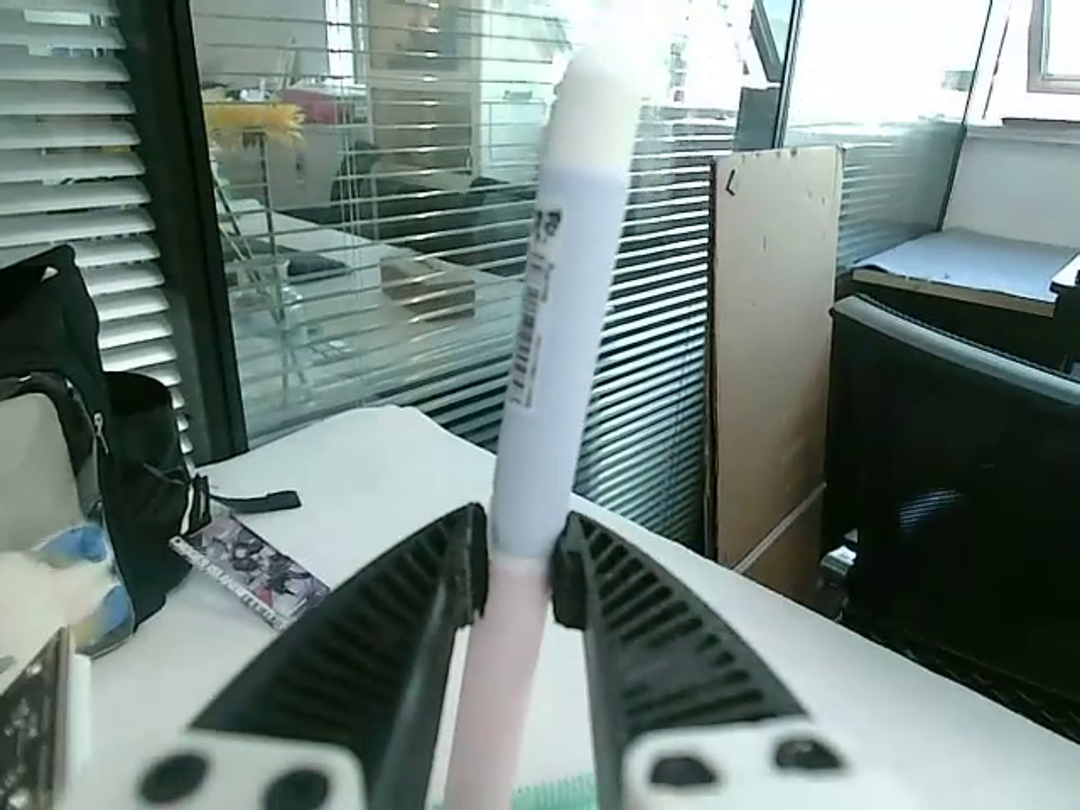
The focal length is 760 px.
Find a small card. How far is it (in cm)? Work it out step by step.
Pixel: (264, 577)
Endpoints: (231, 591), (268, 542)
Apparent span = √((268 - 231)² + (591 - 542)²) = 61 px
True span ≈ 4.4 cm
Depth = focal length × true span / apparent span = 760 × 4.4 / 61 = 54.8 cm
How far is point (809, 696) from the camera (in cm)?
45.2
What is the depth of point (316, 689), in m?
0.086
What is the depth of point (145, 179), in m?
0.596
